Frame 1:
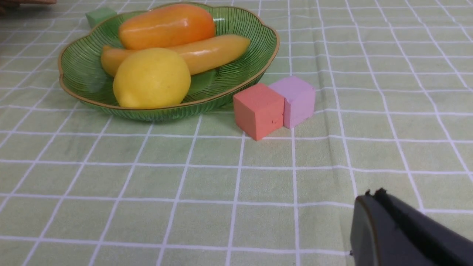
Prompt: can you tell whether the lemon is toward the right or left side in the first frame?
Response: left

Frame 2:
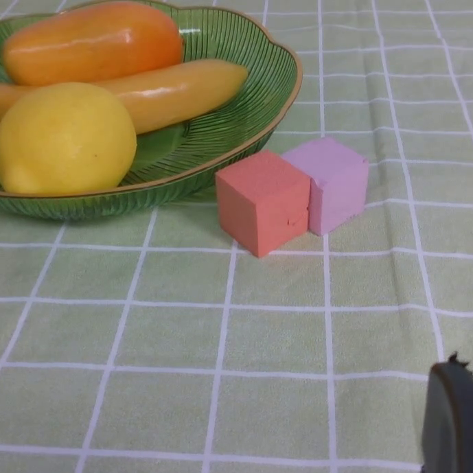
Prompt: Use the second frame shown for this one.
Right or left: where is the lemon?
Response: left

